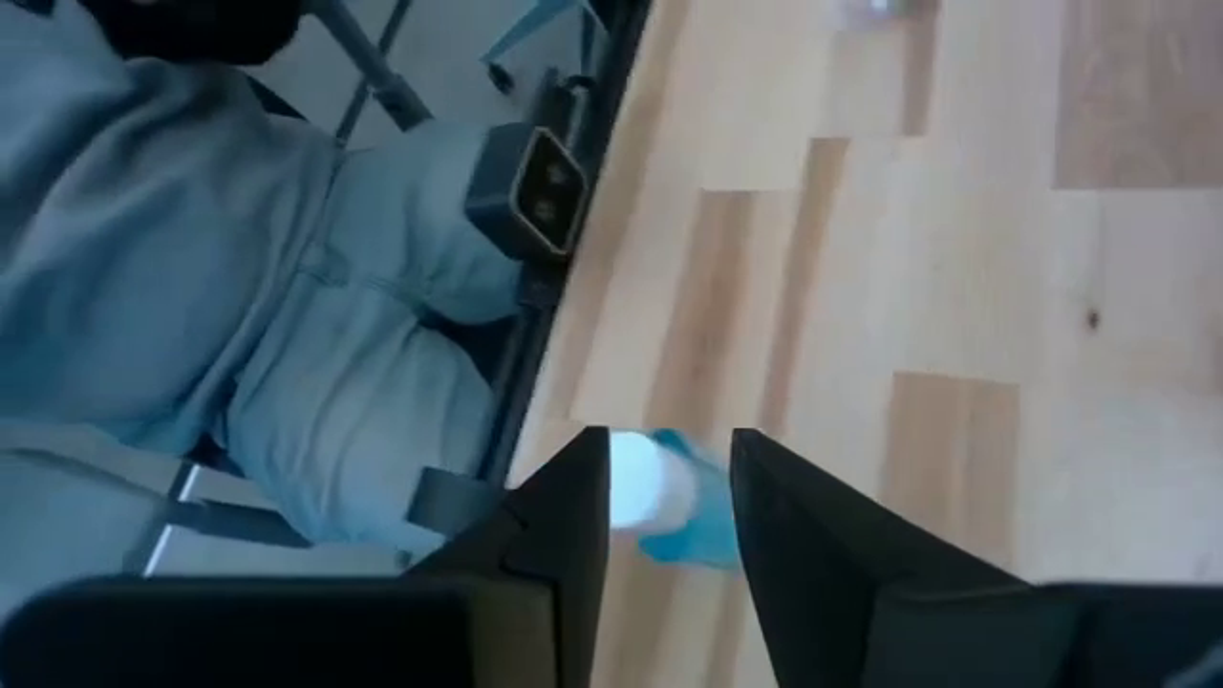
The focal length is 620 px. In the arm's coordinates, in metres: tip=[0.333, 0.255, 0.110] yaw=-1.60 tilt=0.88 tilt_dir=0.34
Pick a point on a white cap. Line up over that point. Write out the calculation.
White cap: at (652, 474)
Where the gripper would land: (786, 541)
Error right in the image ≈ -0.015 m
Error up in the image ≈ 0.005 m
Image right, in the arm's axes = (cos(yaw), sin(yaw)) = (cos(-1.60), sin(-1.60)) = (-0.029, -1.000)
Image up, in the arm's axes = (-sin(yaw), cos(yaw)) = (1.000, -0.029)
Move = error right × image right + error up × image up = -0.015 × (-0.029, -1.000) + 0.005 × (1.000, -0.029) = (0.005, 0.015) m
Goal = tip + move = (0.333, 0.255) + (0.005, 0.015) = (0.338, 0.270) m
Distance to move = √(0.005² + 0.015²) = 0.016 m
Lined up before the move (within 0.02 m)? 0.016 < 0.02, so yes
